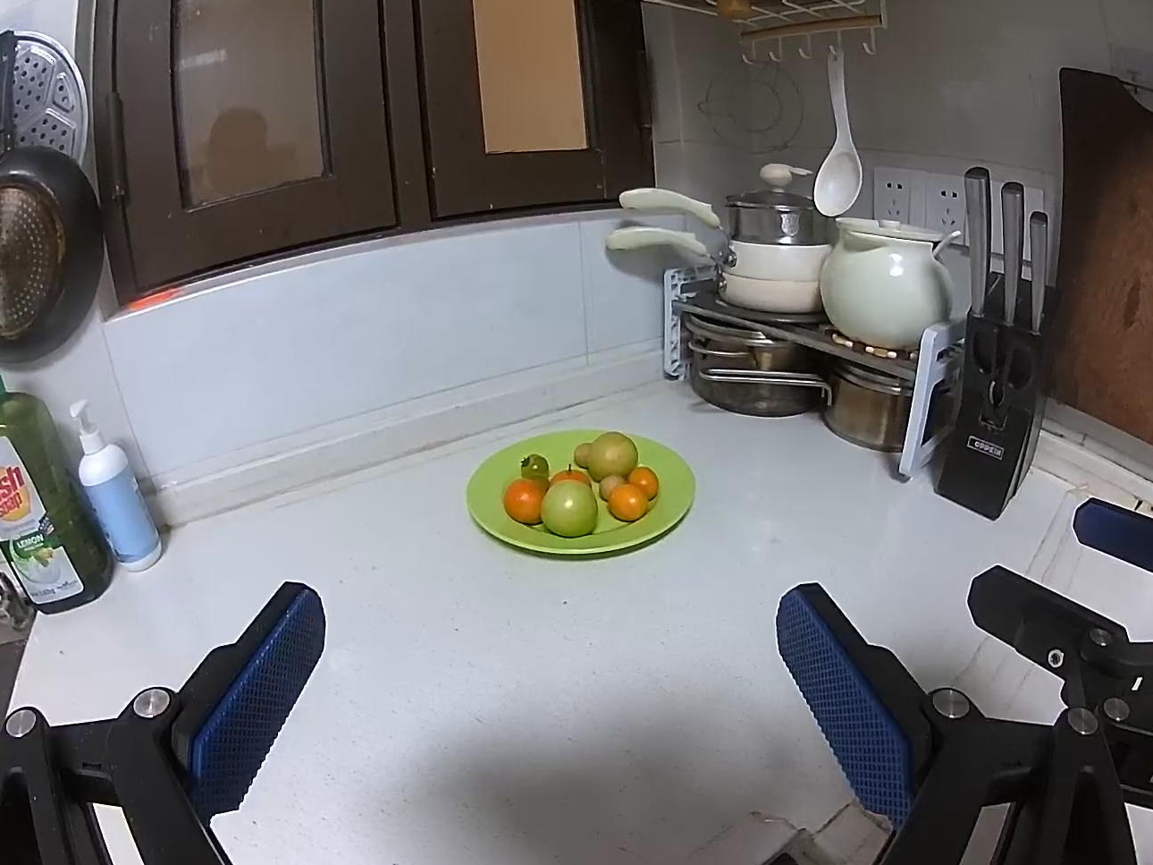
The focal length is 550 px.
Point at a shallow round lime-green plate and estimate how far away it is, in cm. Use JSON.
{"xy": [669, 486], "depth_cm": 52.1}
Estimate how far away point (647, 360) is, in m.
0.79
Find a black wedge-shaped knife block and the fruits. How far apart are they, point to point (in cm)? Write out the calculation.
Black wedge-shaped knife block: at (996, 432), depth ≈ 40.5 cm
Fruits: at (568, 508), depth ≈ 45.2 cm
Offset in the image plane ≈ 42.1 cm
Depth offset = 45.2 - 40.5 = 4.7 cm
Total distance = √(offset in the image plane² + depth offset²) = √(42.1² + 4.7²) = 42.4 cm
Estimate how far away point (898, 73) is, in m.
0.50
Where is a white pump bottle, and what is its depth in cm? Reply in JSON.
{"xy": [115, 490], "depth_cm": 41.1}
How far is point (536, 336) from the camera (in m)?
0.70
